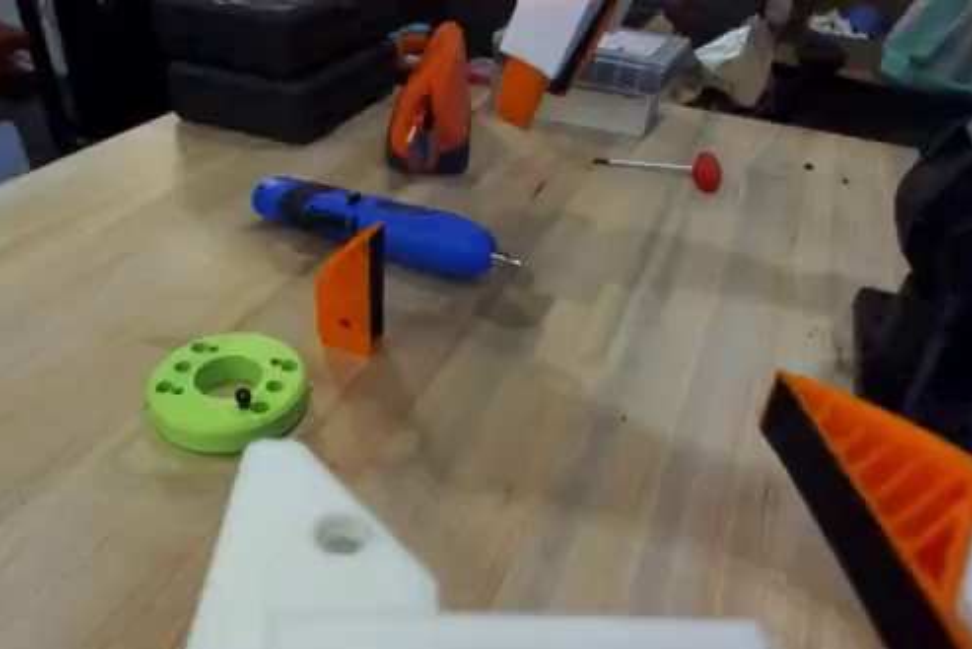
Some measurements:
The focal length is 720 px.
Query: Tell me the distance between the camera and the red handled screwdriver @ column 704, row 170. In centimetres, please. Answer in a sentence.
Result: The red handled screwdriver @ column 704, row 170 appears at a camera distance of 69.8 cm.
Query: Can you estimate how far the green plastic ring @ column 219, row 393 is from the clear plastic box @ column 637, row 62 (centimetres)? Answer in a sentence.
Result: From the clear plastic box @ column 637, row 62 to the green plastic ring @ column 219, row 393 it is 57.5 cm.
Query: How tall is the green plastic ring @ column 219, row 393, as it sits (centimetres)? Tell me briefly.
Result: The green plastic ring @ column 219, row 393 stands 2.9 cm high.
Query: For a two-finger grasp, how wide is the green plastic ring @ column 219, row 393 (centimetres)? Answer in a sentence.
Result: A grasp on the green plastic ring @ column 219, row 393 requires a jaw opening of about 8.6 cm.
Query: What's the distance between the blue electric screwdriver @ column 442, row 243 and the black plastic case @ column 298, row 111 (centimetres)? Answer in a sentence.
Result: Measured point to point, the blue electric screwdriver @ column 442, row 243 and the black plastic case @ column 298, row 111 are 28.5 cm apart.
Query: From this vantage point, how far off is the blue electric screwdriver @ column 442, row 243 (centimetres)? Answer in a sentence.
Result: The distance from the camera to the blue electric screwdriver @ column 442, row 243 is 51.9 cm.
